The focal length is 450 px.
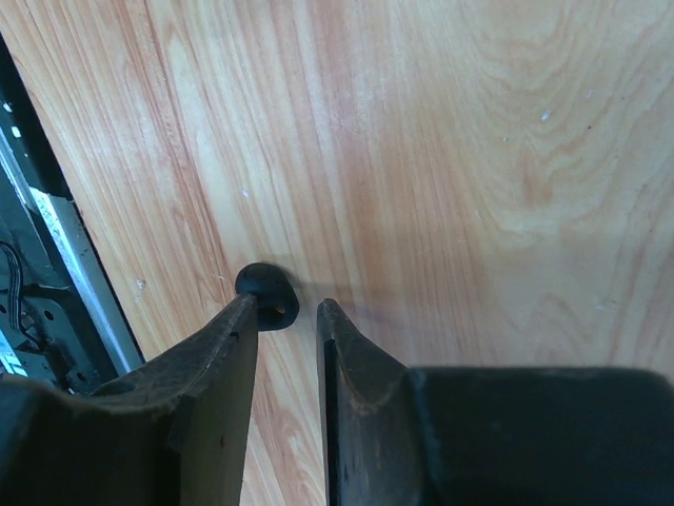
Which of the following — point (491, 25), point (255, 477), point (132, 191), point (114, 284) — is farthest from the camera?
point (255, 477)

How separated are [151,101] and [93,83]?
25mm

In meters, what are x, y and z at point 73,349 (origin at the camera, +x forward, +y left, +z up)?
(0.228, 0.140, -0.051)

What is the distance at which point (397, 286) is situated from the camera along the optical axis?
5.61 inches

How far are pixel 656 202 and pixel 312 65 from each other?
88 millimetres

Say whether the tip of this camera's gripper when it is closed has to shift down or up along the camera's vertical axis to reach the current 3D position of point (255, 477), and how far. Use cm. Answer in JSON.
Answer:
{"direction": "down", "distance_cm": 9.8}

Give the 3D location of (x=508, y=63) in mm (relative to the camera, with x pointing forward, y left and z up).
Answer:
(104, -38, 42)

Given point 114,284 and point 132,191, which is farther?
point 114,284

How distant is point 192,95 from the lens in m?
0.14

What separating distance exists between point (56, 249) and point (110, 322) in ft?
0.14

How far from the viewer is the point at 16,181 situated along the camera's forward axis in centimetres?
19.1

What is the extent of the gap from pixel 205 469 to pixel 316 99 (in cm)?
9.4

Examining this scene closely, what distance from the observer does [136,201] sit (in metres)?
0.17

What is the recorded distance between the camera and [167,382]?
0.08m

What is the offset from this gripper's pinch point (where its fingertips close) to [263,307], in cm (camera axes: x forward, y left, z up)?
(1.1, 0.9, -0.2)

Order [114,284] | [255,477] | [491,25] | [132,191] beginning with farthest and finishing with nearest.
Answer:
[255,477] > [114,284] > [132,191] > [491,25]

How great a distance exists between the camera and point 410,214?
0.13m

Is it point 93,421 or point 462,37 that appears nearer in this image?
point 93,421

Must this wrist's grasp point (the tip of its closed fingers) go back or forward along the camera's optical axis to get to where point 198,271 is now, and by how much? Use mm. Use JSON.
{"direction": "forward", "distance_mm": 23}

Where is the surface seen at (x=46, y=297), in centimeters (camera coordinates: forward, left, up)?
(21.8, 14.8, -2.3)

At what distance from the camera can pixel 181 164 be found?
150 millimetres

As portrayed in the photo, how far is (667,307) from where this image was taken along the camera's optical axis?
0.12 meters

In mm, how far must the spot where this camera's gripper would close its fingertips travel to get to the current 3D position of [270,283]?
11

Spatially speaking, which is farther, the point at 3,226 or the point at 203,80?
the point at 3,226

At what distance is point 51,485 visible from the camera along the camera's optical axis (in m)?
0.04

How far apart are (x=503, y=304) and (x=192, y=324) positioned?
0.12m

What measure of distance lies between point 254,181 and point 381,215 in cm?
4.2
